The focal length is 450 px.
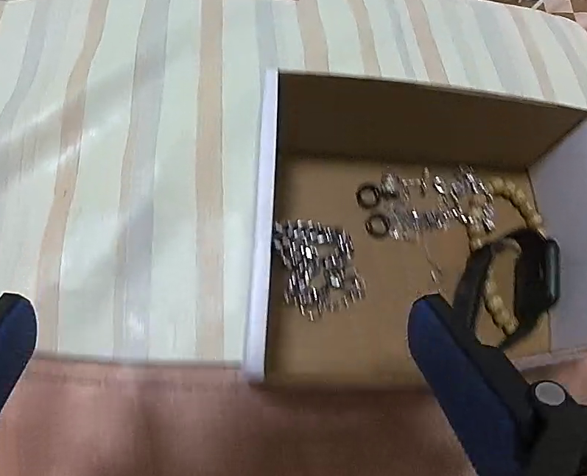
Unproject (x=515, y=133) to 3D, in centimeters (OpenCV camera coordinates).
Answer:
(11.9, -5.0, 21.4)

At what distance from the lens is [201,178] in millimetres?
226

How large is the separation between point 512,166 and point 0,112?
0.31 m

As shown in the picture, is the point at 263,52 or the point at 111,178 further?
the point at 263,52

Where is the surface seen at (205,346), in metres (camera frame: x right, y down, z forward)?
(-0.039, 0.051, 0.205)

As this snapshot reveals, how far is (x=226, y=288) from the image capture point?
0.21 meters

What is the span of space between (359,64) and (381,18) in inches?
1.84

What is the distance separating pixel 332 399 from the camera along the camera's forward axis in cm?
20.6

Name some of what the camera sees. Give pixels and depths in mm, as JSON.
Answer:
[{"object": "striped worktop", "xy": [69, 144], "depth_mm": 220}]

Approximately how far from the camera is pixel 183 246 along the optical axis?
0.22 meters

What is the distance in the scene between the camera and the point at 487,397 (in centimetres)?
8.2

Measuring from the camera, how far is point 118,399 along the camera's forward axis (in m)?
0.19

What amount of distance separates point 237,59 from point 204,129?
0.173 feet

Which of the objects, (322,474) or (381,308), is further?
(381,308)

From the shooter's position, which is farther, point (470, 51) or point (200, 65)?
point (470, 51)

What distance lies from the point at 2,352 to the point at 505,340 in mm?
226

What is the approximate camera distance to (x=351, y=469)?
7.76 inches

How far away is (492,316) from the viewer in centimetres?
22.5
